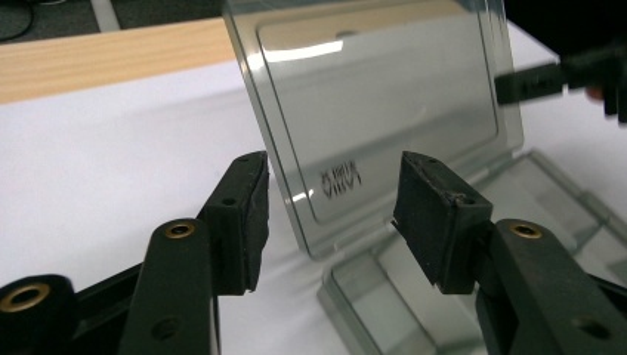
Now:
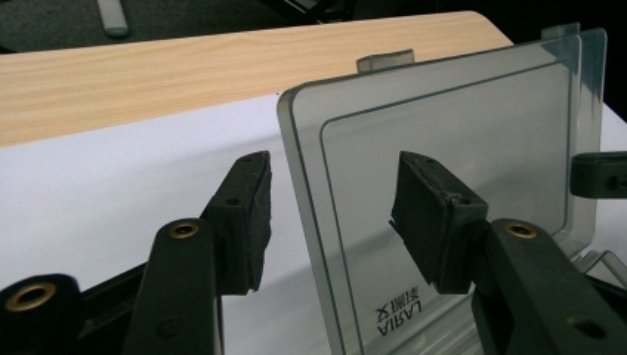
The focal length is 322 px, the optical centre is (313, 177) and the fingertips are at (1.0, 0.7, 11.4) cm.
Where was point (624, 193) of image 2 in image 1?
[535, 93]
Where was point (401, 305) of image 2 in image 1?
[341, 174]
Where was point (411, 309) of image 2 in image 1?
[352, 182]
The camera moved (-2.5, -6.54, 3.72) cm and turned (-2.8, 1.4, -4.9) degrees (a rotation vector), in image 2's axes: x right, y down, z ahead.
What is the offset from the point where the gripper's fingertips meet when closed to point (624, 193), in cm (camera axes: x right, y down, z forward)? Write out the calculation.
Same point in image 1: (535, 93)
Lens distortion: small
Without the rotation = (535, 93) rotated by (2.8, -1.4, 4.9) degrees = (533, 97)
Disparity in y = 97 - 193 = -96 px
Pixels from centre = 97 - 177 = -80 px
Depth = (focal length · move down - pixels from centre · move ahead) / disparity = (322 · (-6.54) - (-80) · 3.72) / (-96) = (-2105.88 - (-297.6)) / (-96) = -1808.28 / (-96) = 18.8 cm
Right of the camera ≈ 18.3 cm
Down from the camera ≈ 0.9 cm
Offset = (right, down, depth) - fingertips = (18.3, 0.9, 18.8) - (1.0, 0.7, 11.4) = (17.3, 0.2, 7.4) cm
Is that point where the fingertips would close? no
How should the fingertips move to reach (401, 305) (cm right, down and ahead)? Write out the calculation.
Same point in image 1: (341, 174)
Lens distortion: small
Without the rotation = (341, 174) rotated by (2.8, -1.4, 4.9) degrees = (334, 160)
Disparity in y = 160 - 305 = -145 px
Pixels from centre = 160 - 177 = -17 px
Depth = (focal length · move down - pixels from centre · move ahead) / disparity = (322 · (-6.54) - (-17) · 3.72) / (-145) = (-2105.88 - (-63.24)) / (-145) = -2042.64 / (-145) = 14.1 cm
Right of the camera = (x - centre x) · depth / focal length = (401 - 313) · 14.1 / 322 = 3.9 cm
Down from the camera = (y - centre y) · depth / focal length = (305 - 177) · 14.1 / 322 = 5.6 cm
Offset = (right, down, depth) - fingertips = (3.9, 5.6, 14.1) - (1.0, 0.7, 11.4) = (2.9, 4.9, 2.7) cm
Is that point where the fingertips would close? no
